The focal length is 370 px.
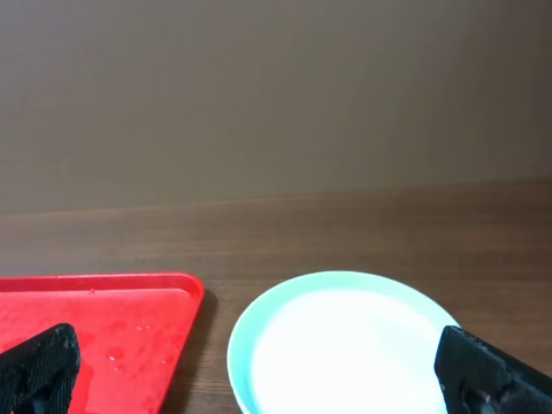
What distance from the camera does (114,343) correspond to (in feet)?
1.157

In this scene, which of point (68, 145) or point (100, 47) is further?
point (68, 145)

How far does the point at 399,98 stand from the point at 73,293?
1.658ft

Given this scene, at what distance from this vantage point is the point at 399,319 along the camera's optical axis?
0.333 m

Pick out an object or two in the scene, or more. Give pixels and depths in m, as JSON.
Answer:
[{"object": "red tray", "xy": [43, 305], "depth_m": 0.417}]

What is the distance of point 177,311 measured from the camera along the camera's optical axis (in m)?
0.385

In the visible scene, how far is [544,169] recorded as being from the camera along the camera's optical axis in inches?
22.37

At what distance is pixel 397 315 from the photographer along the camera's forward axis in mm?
335

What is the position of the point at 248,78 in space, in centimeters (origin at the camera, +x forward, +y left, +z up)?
(54.8, 4.0, 18.9)

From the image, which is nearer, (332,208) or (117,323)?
(117,323)

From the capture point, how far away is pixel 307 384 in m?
0.284

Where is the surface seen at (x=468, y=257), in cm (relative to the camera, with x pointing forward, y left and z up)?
(42.1, -21.2, -5.5)

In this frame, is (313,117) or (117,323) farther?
(313,117)

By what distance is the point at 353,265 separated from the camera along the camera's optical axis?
430 millimetres

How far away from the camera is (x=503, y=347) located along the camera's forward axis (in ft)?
1.012

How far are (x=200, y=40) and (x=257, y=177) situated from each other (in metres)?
0.224

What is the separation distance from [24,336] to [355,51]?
20.95 inches

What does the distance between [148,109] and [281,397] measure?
18.64 inches
